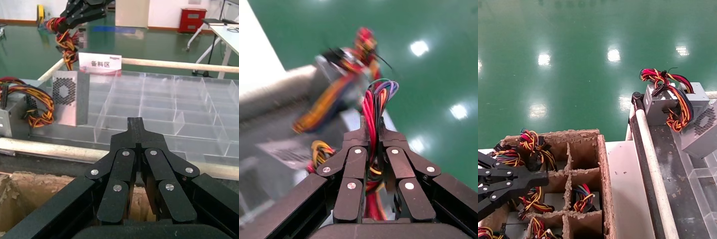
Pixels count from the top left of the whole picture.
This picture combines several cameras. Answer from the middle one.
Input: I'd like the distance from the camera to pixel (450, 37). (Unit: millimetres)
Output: 2229 mm
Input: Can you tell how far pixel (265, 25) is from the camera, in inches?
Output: 58.4 in
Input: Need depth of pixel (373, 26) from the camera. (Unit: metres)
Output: 1.920 m
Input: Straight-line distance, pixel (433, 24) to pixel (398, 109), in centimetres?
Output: 115.7 cm
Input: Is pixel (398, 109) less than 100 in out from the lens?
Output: Yes
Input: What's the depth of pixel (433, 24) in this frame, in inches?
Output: 86.6 in
